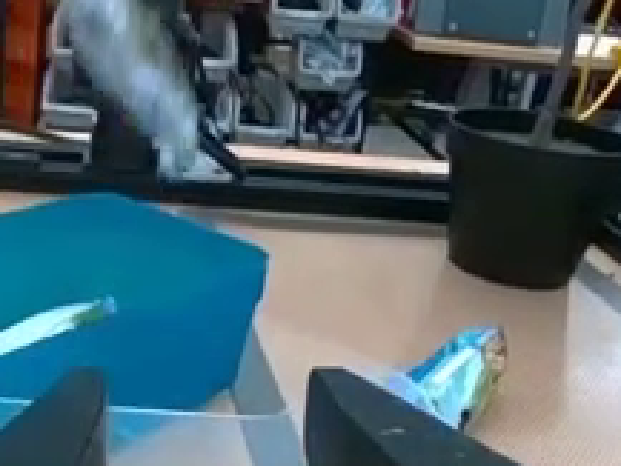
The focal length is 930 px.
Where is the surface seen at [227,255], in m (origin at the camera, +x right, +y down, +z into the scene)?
(-0.039, 0.010, 0.424)

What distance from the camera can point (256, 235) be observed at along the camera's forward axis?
650 millimetres

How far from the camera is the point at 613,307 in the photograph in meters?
0.618

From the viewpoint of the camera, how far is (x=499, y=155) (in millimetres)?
605

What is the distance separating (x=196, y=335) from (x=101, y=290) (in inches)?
1.88

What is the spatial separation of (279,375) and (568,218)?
235 millimetres

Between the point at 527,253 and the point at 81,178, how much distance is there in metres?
0.308

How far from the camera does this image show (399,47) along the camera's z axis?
220.2 centimetres

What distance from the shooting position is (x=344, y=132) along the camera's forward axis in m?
2.223

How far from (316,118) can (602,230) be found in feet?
5.068

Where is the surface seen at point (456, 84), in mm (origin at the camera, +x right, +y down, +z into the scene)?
(330, -352, 2311)

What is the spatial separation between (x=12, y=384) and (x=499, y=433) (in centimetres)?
23.5

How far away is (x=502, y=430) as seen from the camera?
1.497 feet

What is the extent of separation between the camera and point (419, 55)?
2.223 metres

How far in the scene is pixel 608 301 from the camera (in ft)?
2.057

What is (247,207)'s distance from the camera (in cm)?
69.3

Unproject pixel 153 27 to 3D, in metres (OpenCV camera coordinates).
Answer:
(-0.061, -0.079, 0.352)
